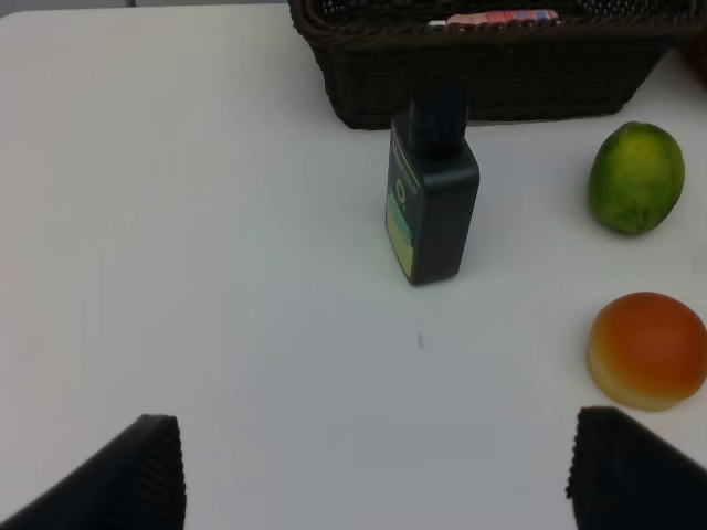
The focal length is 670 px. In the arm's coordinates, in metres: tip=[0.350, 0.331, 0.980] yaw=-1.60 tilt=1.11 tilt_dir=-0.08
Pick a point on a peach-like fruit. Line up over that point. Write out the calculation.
Peach-like fruit: at (646, 350)
Going straight down, the gripper lands: below the picture
Offset right in the picture ≈ 0.165 m
Offset up in the picture ≈ 0.137 m
Picture right, in the arm's axes = (cos(yaw), sin(yaw)) = (cos(-1.60), sin(-1.60)) = (-0.029, -1.000)
Picture up, in the arm's axes = (-sin(yaw), cos(yaw)) = (1.000, -0.029)
Move = offset right × picture right + offset up × picture up = 0.165 × (-0.029, -1.000) + 0.137 × (1.000, -0.029) = (0.132, -0.169) m
Target = tip + move = (0.350, 0.331) + (0.132, -0.169) = (0.482, 0.162) m
Length of the move = √(0.132² + (-0.169)²) = 0.214 m
Lined up already (within 0.02 m)? 0.214 ≥ 0.02, so no
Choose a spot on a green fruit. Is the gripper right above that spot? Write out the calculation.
Green fruit: at (635, 177)
Going straight down, the gripper lands: below the picture
Offset right in the picture ≈ 0.190 m
Offset up in the picture ≈ 0.261 m
Picture right, in the arm's axes = (cos(yaw), sin(yaw)) = (cos(-1.60), sin(-1.60)) = (-0.029, -1.000)
Picture up, in the arm's axes = (-sin(yaw), cos(yaw)) = (1.000, -0.029)
Move = offset right × picture right + offset up × picture up = 0.190 × (-0.029, -1.000) + 0.261 × (1.000, -0.029) = (0.255, -0.198) m
Target = tip + move = (0.350, 0.331) + (0.255, -0.198) = (0.605, 0.133) m
Length of the move = √(0.255² + (-0.198)²) = 0.323 m
Lined up (within 0.02 m)? 0.323 ≥ 0.02, so no
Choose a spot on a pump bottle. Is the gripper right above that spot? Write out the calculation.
Pump bottle: at (433, 198)
Going straight down, the gripper lands: below the picture
Offset right in the picture ≈ 0.051 m
Offset up in the picture ≈ 0.202 m
Picture right, in the arm's axes = (cos(yaw), sin(yaw)) = (cos(-1.60), sin(-1.60)) = (-0.029, -1.000)
Picture up, in the arm's axes = (-sin(yaw), cos(yaw)) = (1.000, -0.029)
Move = offset right × picture right + offset up × picture up = 0.051 × (-0.029, -1.000) + 0.202 × (1.000, -0.029) = (0.201, -0.057) m
Target = tip + move = (0.350, 0.331) + (0.201, -0.057) = (0.551, 0.274) m
Length of the move = √(0.201² + (-0.057)²) = 0.209 m
Lined up (within 0.02 m)? 0.209 ≥ 0.02, so no
